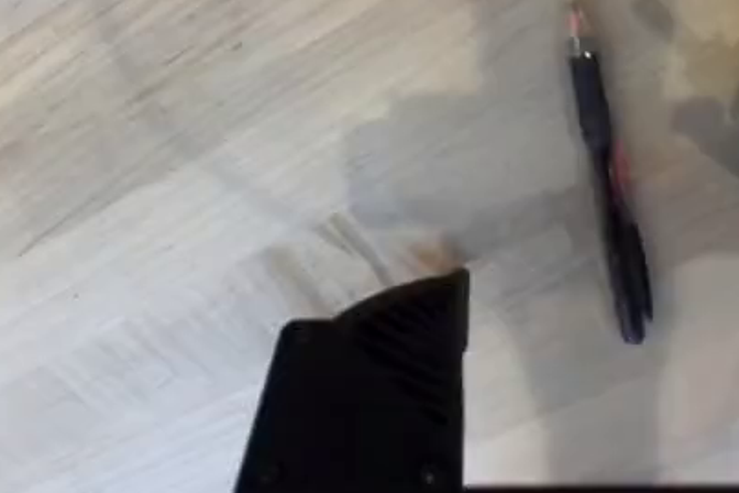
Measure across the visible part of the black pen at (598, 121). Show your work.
Real size ≈ 14.3 cm
Edge pixels: (576, 3), (641, 340)
Size in the image = √((641 - 576)² + (340 - 3)²) = 343 px
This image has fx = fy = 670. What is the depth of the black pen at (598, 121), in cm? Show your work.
Depth = focal length · real size / size in the image = 670 · 14.3 / 343 = 27.9 cm
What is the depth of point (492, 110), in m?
0.26
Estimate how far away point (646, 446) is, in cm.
32.8
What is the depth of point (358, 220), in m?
0.27
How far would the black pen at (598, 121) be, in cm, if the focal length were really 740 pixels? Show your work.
Depth = focal length · real size / size in the image = 740 · 14.3 / 343 = 30.9 cm
